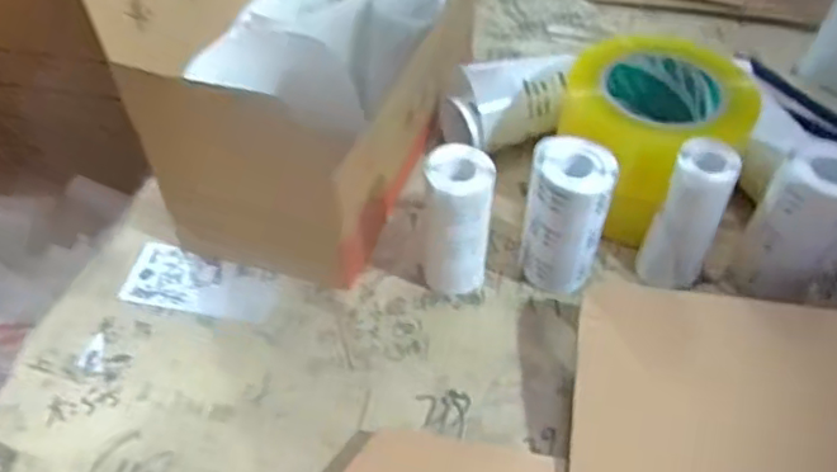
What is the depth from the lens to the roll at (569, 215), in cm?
44.1
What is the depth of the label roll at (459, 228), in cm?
43.8
